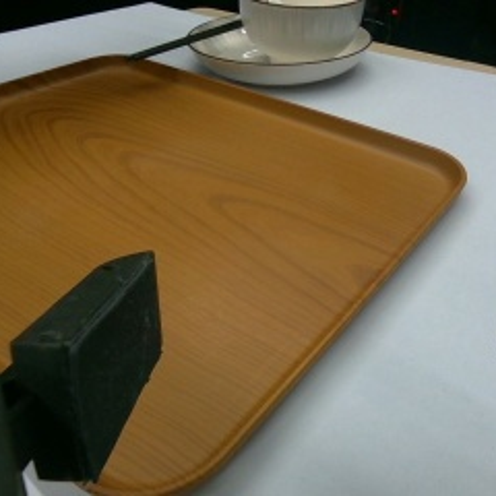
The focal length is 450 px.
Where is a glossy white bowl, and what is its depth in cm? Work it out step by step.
Pixel: (300, 29)
Edges: (246, 31), (356, 31)
Span in the image = 356 - 246 = 110 px
Physical span: about 9.8 cm
Depth = focal length * physical span / span in the image = 450 * 9.8 / 110 = 40.1 cm
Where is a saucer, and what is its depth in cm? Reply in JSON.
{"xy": [269, 73], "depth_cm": 38.3}
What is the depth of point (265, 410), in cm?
15.7
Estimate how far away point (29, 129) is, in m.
0.345
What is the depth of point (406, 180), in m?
0.289
